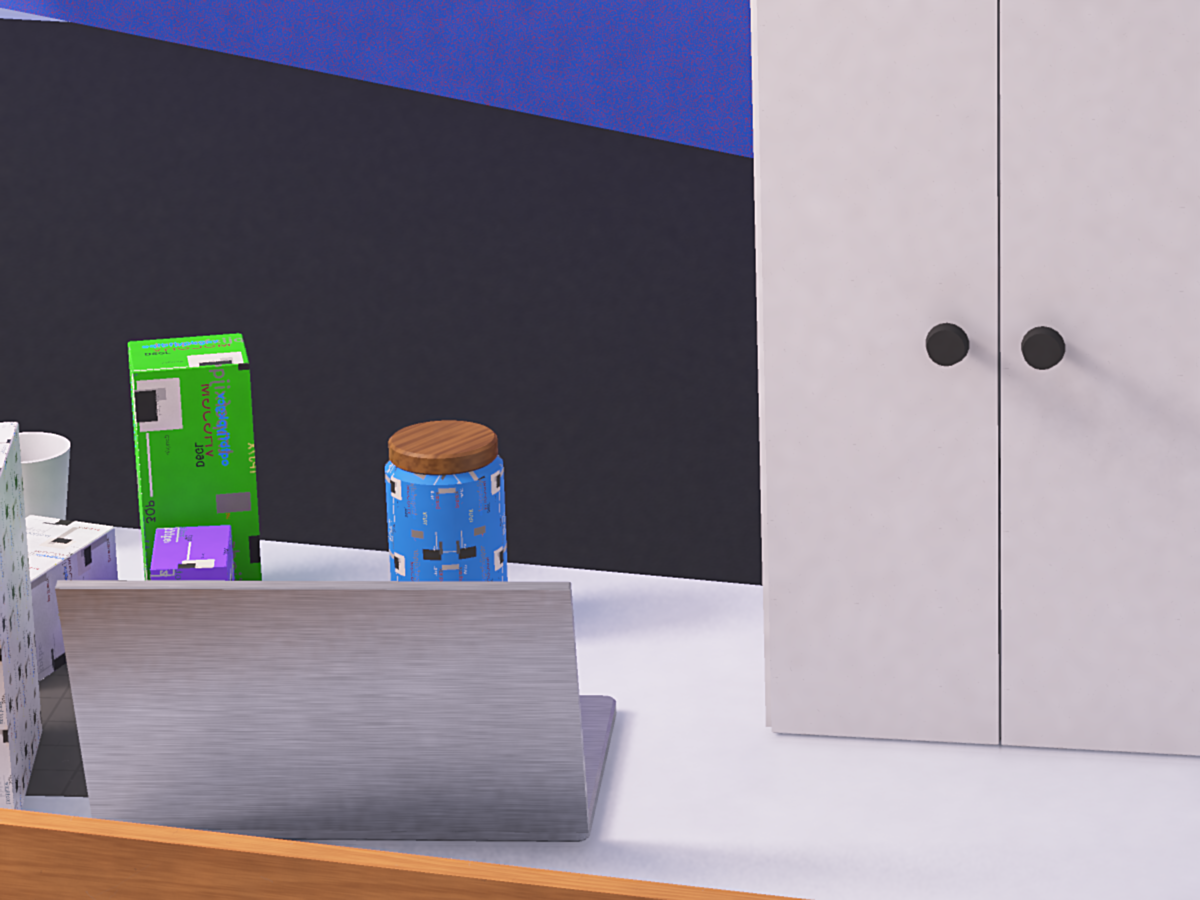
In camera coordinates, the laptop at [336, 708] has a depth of 2.77 m.
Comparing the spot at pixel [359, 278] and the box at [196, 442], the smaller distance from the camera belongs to the box at [196, 442].
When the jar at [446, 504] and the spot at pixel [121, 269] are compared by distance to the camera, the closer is the jar at [446, 504].
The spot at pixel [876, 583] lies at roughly 2.92 m from the camera.
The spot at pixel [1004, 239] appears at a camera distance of 2.82 m.
